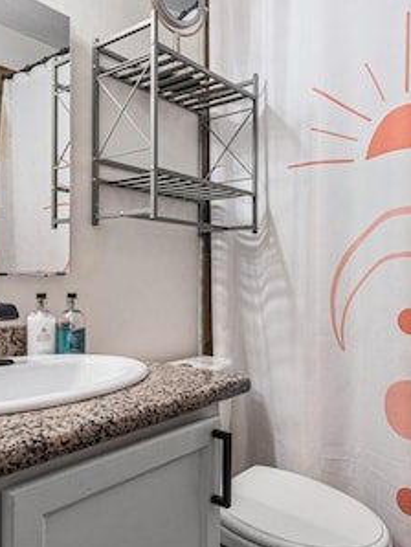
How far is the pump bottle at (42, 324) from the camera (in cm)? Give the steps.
Endpoints: (41, 292), (40, 355)
Physical span ≈ 14.2 cm
Apparent span = √((41 − 40)² + (355 − 292)²) = 63 px
Focal length ≈ 500 px
Distance = focal length × physical span / apparent span = 500 × 14.2 / 63 = 112.7 cm
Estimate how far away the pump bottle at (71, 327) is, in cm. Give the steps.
Endpoints: (71, 292), (71, 354)
Physical span ≈ 14.6 cm
Apparent span = 354 − 292 = 62 px
Distance = focal length × physical span / apparent span = 500 × 14.6 / 62 = 117.7 cm
